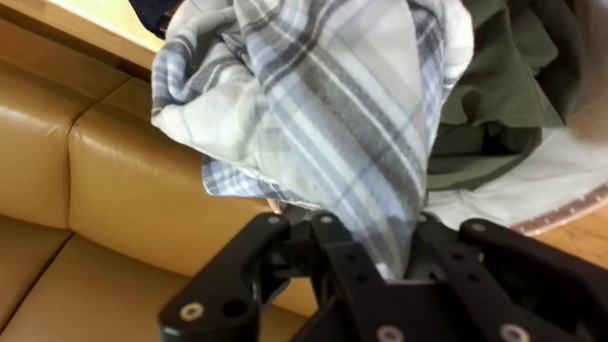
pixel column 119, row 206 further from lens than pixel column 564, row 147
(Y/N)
Y
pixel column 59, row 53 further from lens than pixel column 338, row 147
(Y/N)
Y
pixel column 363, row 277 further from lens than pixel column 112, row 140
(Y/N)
N
